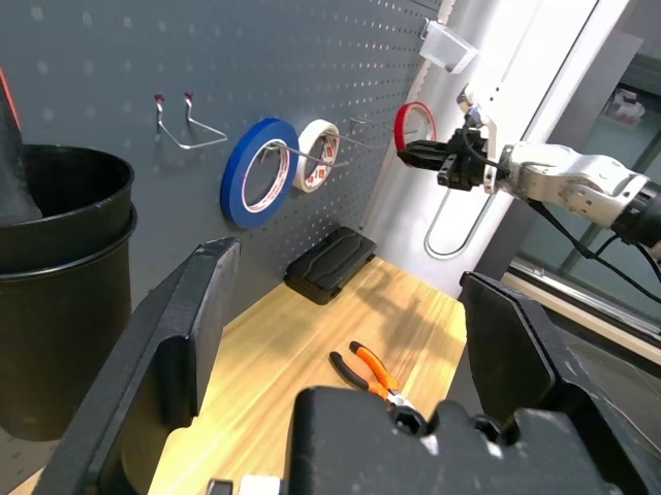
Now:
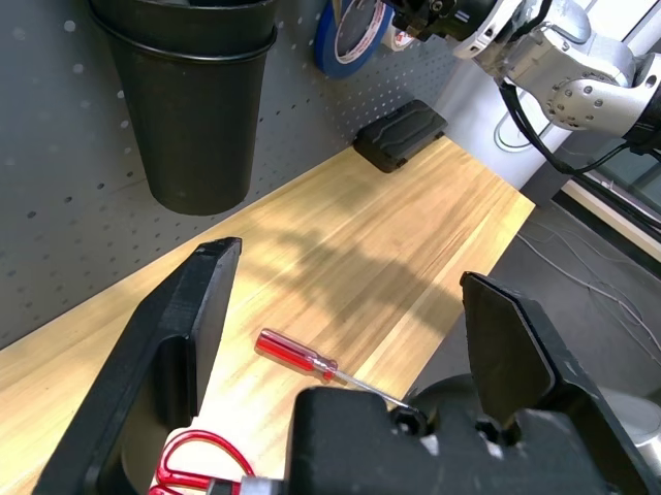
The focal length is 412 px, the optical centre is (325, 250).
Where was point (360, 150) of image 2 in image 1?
[292, 285]
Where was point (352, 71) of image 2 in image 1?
[267, 216]
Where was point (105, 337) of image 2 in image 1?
out of view
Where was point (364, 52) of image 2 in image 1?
[275, 198]
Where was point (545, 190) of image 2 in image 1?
hidden
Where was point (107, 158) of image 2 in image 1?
out of view
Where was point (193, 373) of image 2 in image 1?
on the gripper
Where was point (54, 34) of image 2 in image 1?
out of view
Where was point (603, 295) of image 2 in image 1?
hidden
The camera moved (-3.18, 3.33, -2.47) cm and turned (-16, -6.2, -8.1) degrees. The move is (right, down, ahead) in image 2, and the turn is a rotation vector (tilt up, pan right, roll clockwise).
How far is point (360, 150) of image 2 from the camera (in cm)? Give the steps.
Same point in image 1: (292, 285)
Lens distortion: small
Corrected for the turn = (292, 285) rotated by (16, 6.2, 8.1) degrees = (340, 167)
Parallax in x = 340 − 360 = -20 px
Pixels from centre = 340 − 325 = 15 px
Depth = (focal length × move right − pixels from centre × move ahead) ÷ parallax = (412 × (-3.18) − 15 × (-2.47)) ÷ (-20) = (-1310.16 − (-37.05)) ÷ (-20) = -1273.11 ÷ (-20) = 63.7 cm
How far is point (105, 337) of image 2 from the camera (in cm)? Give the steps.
Same point in image 1: out of view, so can't triangulate
Depth by eye ≈ 39.0 cm
